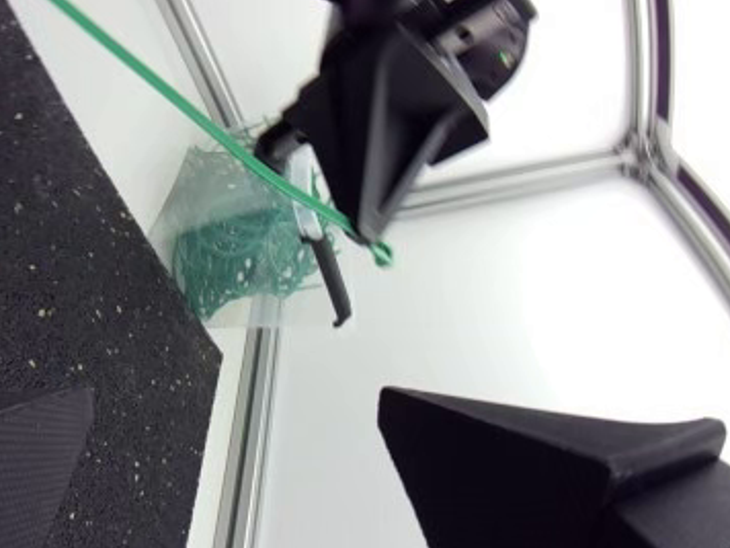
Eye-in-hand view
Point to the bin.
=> x=245, y=241
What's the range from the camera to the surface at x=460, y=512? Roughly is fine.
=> 7 cm
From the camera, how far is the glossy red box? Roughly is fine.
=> No glossy red box in view
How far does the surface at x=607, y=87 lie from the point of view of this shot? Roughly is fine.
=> 74 cm
